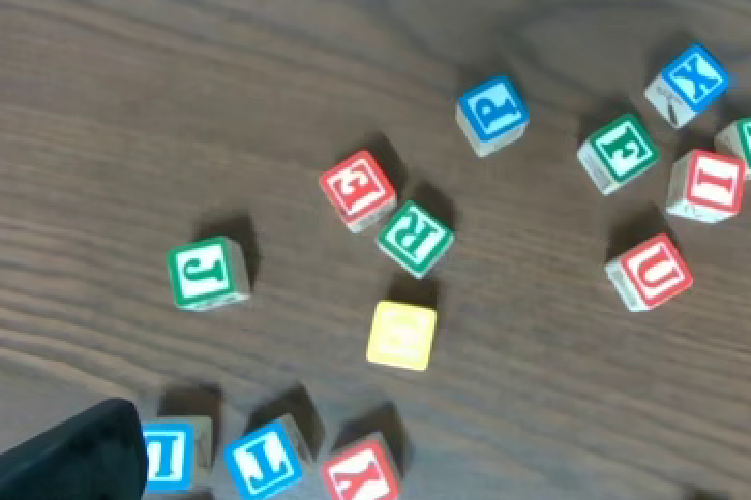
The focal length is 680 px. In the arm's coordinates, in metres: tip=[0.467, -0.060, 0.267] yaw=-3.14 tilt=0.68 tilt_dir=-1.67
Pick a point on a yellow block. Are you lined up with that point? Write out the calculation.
Yellow block: pixel (402, 337)
Spot straight below the gripper: (425, 379)
Gap right in the image ≈ -0.013 m
Gap up in the image ≈ 0.021 m
Image right, in the arm's axes = (cos(yaw), sin(yaw)) = (cos(-3.14), sin(-3.14)) = (-1.000, -0.002)
Image up, in the arm's axes = (-sin(yaw), cos(yaw)) = (0.002, -1.000)
Move = gap right · image right + gap up · image up = -0.013 · (-1.000, -0.002) + 0.021 · (0.002, -1.000) = (0.013, -0.021) m
New position = tip + move = (0.467, -0.060) + (0.013, -0.021) = (0.480, -0.081) m
Length of the move = √(0.013² + (-0.021)²) = 0.025 m
Lined up (within 0.02 m)? 0.025 ≥ 0.02, so no
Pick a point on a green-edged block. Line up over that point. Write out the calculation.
Green-edged block: pixel (414, 238)
Spot straight below the gripper: (425, 379)
Gap right in the image ≈ -0.008 m
Gap up in the image ≈ 0.071 m
Image right, in the arm's axes = (cos(yaw), sin(yaw)) = (cos(-3.14), sin(-3.14)) = (-1.000, -0.002)
Image up, in the arm's axes = (-sin(yaw), cos(yaw)) = (0.002, -1.000)
Move = gap right · image right + gap up · image up = -0.008 · (-1.000, -0.002) + 0.071 · (0.002, -1.000) = (0.008, -0.071) m
New position = tip + move = (0.467, -0.060) + (0.008, -0.071) = (0.475, -0.131) m
Length of the move = √(0.008² + (-0.071)²) = 0.071 m
Lined up already (within 0.02 m)? 0.071 ≥ 0.02, so no
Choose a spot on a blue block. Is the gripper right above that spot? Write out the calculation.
Blue block: pixel (263, 453)
Spot straight below the gripper: (425, 379)
Gap right in the image ≈ -0.077 m
Gap up in the image ≈ -0.034 m
Image right, in the arm's axes = (cos(yaw), sin(yaw)) = (cos(-3.14), sin(-3.14)) = (-1.000, -0.002)
Image up, in the arm's axes = (-sin(yaw), cos(yaw)) = (0.002, -1.000)
Move = gap right · image right + gap up · image up = -0.077 · (-1.000, -0.002) + (-0.034) · (0.002, -1.000) = (0.077, 0.034) m
New position = tip + move = (0.467, -0.060) + (0.077, 0.034) = (0.544, -0.026) m
Length of the move = √(0.077² + 0.034²) = 0.084 m
Lined up (within 0.02 m)? 0.084 ≥ 0.02, so no
